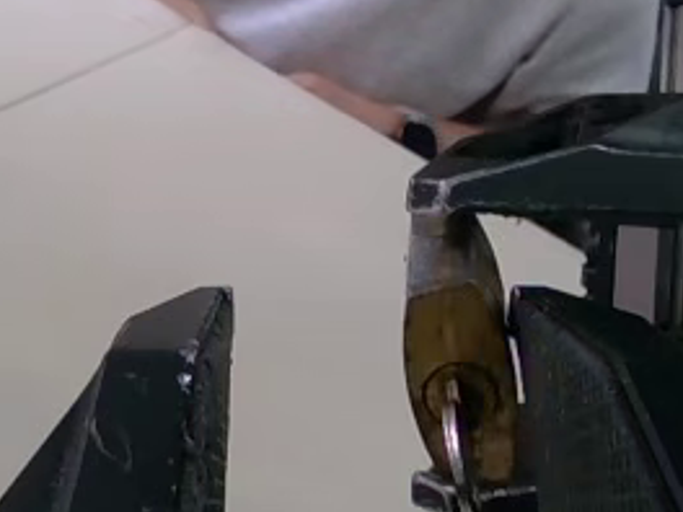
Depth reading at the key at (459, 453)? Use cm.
~10.5 cm

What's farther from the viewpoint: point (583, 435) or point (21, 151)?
point (21, 151)

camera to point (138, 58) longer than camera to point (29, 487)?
yep

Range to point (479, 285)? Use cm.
~11.1 cm

